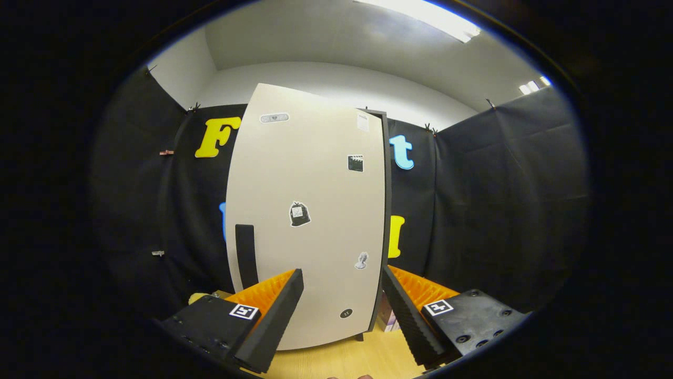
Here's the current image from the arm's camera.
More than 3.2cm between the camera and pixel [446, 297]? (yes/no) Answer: Yes.
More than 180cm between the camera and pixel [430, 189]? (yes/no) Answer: No.
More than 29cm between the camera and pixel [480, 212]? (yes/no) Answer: Yes.
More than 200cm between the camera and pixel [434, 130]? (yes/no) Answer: No.
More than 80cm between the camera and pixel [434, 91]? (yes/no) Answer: Yes.
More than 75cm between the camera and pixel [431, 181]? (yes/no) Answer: Yes.
